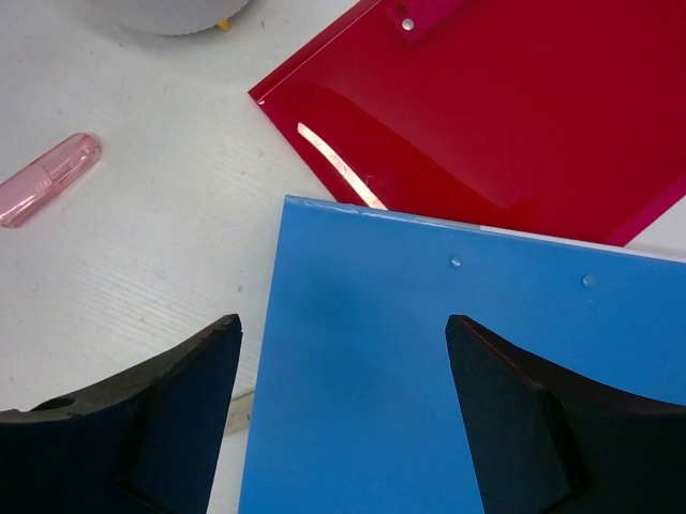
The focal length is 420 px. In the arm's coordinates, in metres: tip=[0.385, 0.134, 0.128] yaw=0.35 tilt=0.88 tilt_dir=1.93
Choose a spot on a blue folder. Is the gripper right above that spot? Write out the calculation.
Blue folder: at (450, 428)
Spot straight below the gripper: (347, 304)
Gap right in the picture ≈ 0.066 m
Gap up in the picture ≈ -0.082 m
Picture right, in the arm's axes = (cos(yaw), sin(yaw)) = (cos(0.35), sin(0.35)) = (0.939, 0.343)
Picture up, in the arm's axes = (-sin(yaw), cos(yaw)) = (-0.343, 0.939)
Move = gap right * picture right + gap up * picture up = 0.066 * (0.939, 0.343) + (-0.082) * (-0.343, 0.939) = (0.090, -0.054) m
Target = tip + move = (0.385, 0.134) + (0.090, -0.054) = (0.475, 0.080) m
Distance to move = sqrt(0.090^2 + (-0.054)^2) = 0.105 m
Lined up (within 0.02 m)? 0.105 >= 0.02, so no
